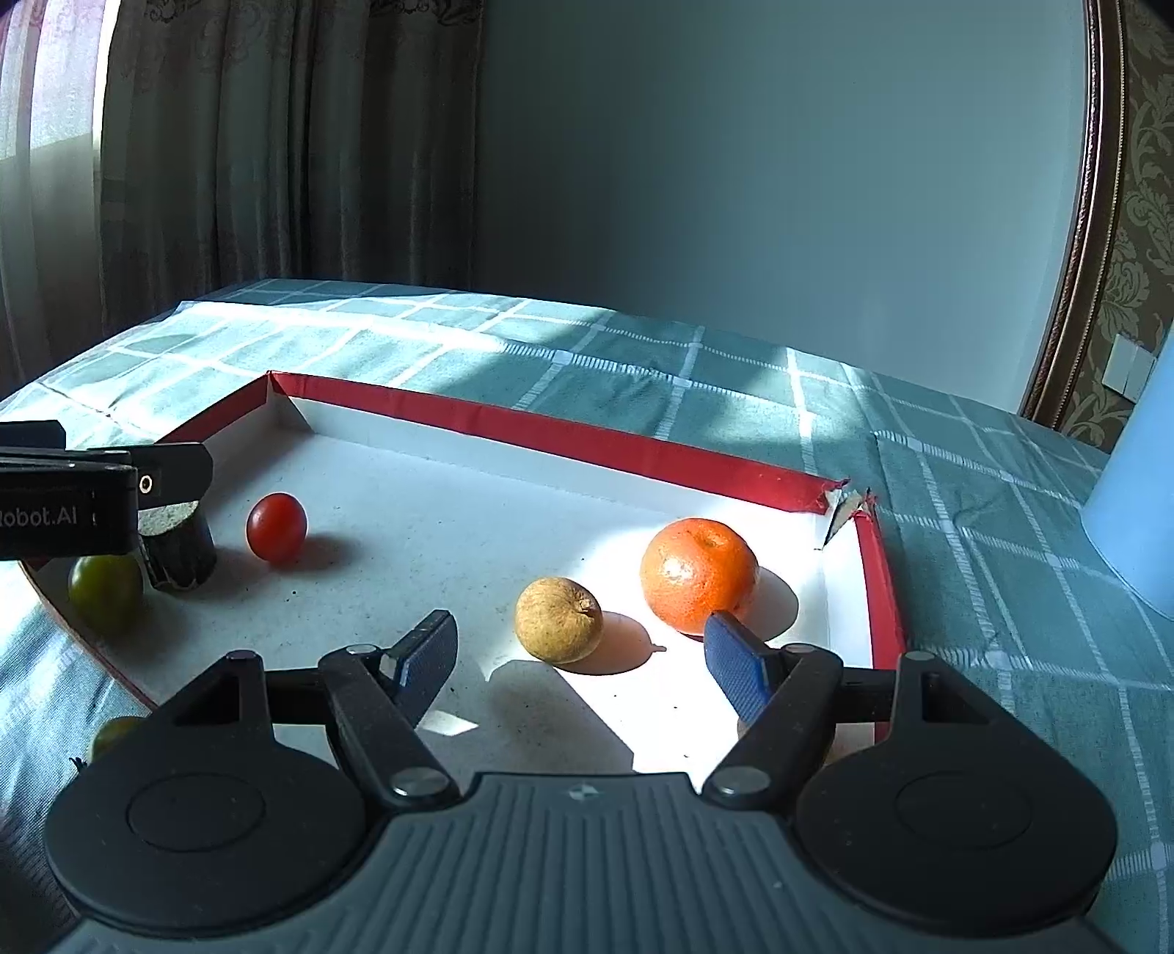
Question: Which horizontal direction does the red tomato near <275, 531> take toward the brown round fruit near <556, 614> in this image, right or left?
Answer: Right.

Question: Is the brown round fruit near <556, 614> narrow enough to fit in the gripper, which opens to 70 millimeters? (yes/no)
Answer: Yes.

